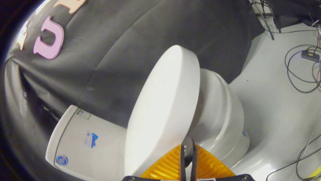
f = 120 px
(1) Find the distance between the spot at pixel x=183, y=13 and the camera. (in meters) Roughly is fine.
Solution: 0.50 m
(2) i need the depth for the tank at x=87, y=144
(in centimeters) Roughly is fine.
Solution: 36 cm
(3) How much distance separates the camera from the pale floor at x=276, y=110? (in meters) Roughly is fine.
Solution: 0.31 m
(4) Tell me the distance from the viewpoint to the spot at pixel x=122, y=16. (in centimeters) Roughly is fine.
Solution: 51 cm
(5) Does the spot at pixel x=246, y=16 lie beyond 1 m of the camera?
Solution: No
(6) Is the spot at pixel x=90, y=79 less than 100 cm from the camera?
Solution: Yes
